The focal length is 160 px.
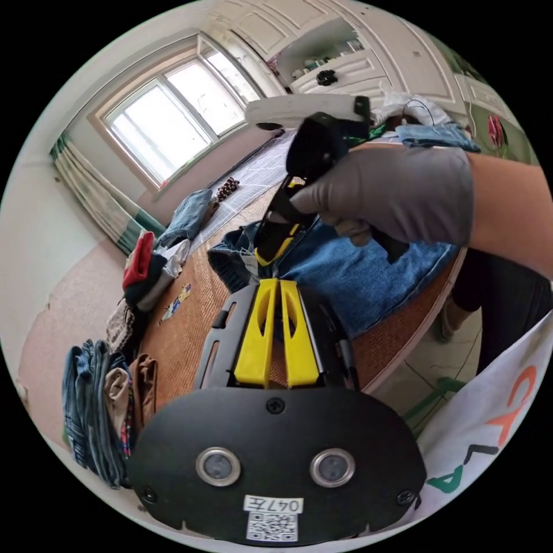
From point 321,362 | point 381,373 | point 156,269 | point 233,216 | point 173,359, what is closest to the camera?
point 321,362

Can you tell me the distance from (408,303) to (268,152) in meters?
2.206

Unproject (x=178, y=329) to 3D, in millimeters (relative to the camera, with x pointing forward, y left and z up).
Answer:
(434, 308, -151)

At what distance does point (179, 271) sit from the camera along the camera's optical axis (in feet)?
2.314

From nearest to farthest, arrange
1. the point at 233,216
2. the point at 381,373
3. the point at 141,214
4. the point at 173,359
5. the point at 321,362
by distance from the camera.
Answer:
the point at 321,362 → the point at 381,373 → the point at 173,359 → the point at 233,216 → the point at 141,214

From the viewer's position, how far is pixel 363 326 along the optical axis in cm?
21.7

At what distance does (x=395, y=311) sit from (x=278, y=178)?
2.940 ft

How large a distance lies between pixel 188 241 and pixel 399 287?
965 millimetres

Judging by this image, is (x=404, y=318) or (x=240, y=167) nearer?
(x=404, y=318)

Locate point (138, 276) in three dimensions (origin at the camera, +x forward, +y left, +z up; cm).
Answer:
(52.7, 58.1, 1.7)

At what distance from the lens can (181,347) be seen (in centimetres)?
37.8

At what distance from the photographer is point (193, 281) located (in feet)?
1.853

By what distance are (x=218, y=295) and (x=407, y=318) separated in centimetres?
43.3

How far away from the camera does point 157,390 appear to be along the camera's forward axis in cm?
32.1

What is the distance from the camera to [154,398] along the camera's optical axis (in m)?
0.303

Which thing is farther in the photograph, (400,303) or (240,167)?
(240,167)

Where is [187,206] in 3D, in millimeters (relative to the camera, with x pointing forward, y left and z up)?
(956, 628, 516)

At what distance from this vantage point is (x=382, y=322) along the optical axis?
21.0cm

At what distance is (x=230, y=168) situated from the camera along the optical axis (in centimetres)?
205.6

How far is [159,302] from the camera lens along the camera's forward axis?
2.137 ft

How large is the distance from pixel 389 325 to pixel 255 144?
2904 mm

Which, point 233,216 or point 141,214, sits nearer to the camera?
point 233,216

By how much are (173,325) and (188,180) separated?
7.731ft
